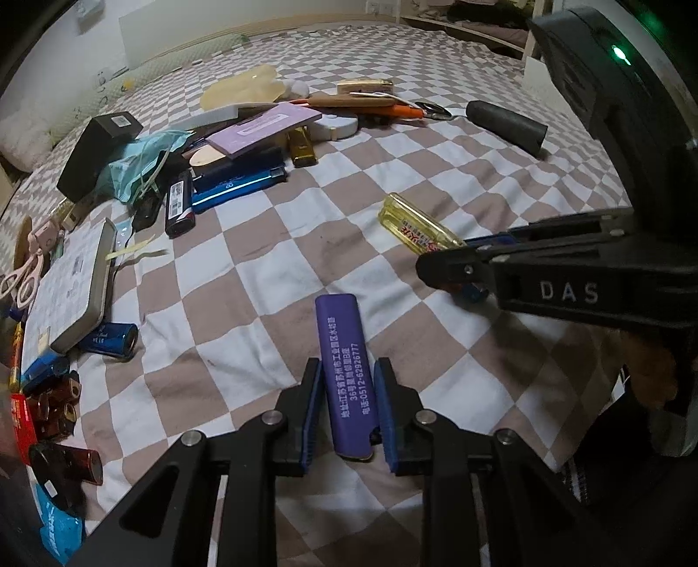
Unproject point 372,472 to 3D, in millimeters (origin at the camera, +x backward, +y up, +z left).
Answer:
(-93, -71, -11)

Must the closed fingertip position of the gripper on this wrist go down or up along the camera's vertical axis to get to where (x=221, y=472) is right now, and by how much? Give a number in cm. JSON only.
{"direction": "down", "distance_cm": 1.7}

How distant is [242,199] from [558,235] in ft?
0.70

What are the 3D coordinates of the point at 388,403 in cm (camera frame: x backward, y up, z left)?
(-8.8, -3.7, -1.5)

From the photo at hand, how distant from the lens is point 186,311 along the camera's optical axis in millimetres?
134

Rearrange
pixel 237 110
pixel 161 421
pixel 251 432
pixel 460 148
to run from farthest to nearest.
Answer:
1. pixel 460 148
2. pixel 237 110
3. pixel 161 421
4. pixel 251 432

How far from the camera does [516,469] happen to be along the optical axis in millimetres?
51

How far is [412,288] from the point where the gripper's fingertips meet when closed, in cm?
5.4

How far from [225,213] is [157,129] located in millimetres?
326

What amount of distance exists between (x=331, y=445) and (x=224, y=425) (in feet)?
0.16

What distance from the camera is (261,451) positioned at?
63 mm

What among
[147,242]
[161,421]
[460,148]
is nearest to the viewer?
[161,421]

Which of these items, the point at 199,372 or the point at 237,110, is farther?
the point at 237,110

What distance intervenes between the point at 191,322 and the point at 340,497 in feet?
0.38

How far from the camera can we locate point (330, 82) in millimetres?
337

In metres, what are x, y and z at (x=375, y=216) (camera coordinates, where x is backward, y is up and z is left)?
(-0.168, 0.053, -0.019)

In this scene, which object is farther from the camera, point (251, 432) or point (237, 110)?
point (237, 110)

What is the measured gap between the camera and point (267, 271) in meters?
0.15

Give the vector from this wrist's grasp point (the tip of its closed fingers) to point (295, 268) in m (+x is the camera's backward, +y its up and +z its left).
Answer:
(-0.017, 0.052, 0.028)

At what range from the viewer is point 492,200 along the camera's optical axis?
0.18 meters

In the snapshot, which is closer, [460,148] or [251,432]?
[251,432]

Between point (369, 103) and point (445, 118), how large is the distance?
0.365ft

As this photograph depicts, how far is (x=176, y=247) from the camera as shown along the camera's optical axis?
0.16 m

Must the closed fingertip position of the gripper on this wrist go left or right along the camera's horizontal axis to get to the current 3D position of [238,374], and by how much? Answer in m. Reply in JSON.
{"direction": "left", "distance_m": 0.050}

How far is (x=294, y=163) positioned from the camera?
0.20 metres

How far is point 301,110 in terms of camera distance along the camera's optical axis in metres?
0.21

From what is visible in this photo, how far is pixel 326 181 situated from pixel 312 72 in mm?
395
